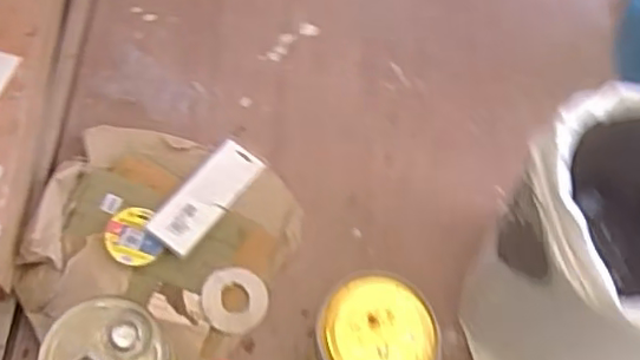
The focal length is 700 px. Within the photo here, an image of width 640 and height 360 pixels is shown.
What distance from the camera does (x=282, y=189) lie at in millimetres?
1176

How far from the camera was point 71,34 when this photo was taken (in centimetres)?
117.9

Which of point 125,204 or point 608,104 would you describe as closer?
point 608,104

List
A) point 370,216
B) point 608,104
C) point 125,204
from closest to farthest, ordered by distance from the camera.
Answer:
point 608,104 < point 125,204 < point 370,216

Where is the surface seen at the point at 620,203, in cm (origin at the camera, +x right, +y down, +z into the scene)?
(48.5, 3.7, 115.5)

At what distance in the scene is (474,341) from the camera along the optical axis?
1.100 m

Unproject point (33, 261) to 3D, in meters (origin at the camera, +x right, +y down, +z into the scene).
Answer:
(-0.408, 0.116, 0.991)

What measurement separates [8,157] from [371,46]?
670mm

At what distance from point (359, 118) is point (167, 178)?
14.23 inches

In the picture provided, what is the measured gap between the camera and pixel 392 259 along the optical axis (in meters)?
1.179

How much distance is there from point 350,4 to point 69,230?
65.9 cm

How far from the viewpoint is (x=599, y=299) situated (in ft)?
2.611

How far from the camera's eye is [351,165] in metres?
1.243

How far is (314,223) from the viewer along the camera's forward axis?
47.32 inches

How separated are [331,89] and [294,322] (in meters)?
0.429

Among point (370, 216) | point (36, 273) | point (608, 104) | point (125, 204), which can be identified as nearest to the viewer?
point (608, 104)

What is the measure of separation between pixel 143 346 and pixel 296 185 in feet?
1.415

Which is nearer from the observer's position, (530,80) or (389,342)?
(389,342)

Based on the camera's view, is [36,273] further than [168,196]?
No

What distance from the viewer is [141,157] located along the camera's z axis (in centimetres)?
115.2

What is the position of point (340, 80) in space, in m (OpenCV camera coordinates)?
(0.038, -0.183, 1.288)

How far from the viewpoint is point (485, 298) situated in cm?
102.6

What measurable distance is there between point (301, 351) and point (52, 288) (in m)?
0.382
